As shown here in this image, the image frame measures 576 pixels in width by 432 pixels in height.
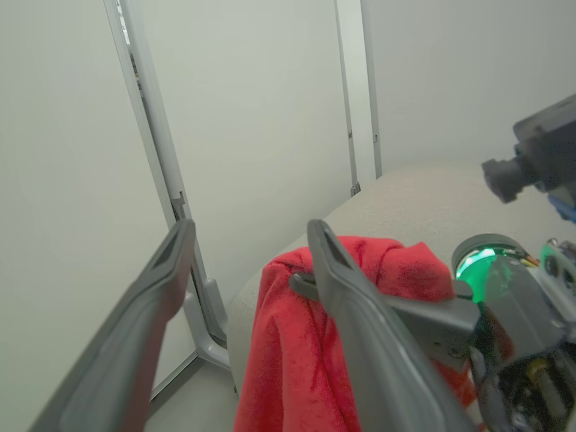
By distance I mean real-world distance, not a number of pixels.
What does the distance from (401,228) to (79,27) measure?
730 millimetres

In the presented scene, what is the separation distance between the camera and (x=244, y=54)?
0.84 metres

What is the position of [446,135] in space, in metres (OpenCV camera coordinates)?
(0.562, -0.286, 1.082)

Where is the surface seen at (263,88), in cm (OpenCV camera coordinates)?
(-7.7, -40.9, 92.3)

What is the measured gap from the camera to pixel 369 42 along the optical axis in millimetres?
1109

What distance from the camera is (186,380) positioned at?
0.79 meters

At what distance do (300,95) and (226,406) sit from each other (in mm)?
1016

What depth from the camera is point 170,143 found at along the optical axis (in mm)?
675

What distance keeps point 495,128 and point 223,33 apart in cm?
88.9

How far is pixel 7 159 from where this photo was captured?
1.401 ft

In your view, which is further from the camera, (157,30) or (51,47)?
(157,30)

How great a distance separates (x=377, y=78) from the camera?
1.12 metres

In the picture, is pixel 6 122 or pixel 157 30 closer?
pixel 6 122

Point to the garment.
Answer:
(296, 335)

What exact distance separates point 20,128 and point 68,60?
0.497ft

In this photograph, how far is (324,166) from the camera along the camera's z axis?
1.29 meters

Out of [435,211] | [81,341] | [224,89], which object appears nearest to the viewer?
[81,341]

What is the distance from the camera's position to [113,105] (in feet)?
1.83
